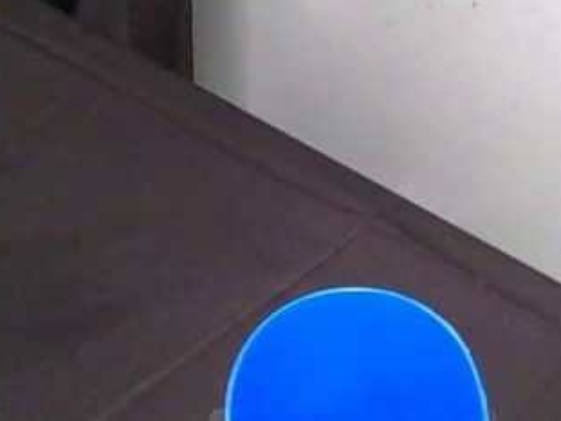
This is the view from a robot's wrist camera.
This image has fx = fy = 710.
| d(pixel 540,181, pixel 525,317) (mm) | 340 |
| closest to lens, pixel 350,369 or pixel 340,277 | pixel 350,369 |
| pixel 489,253 camera depth (mm) | 465 |
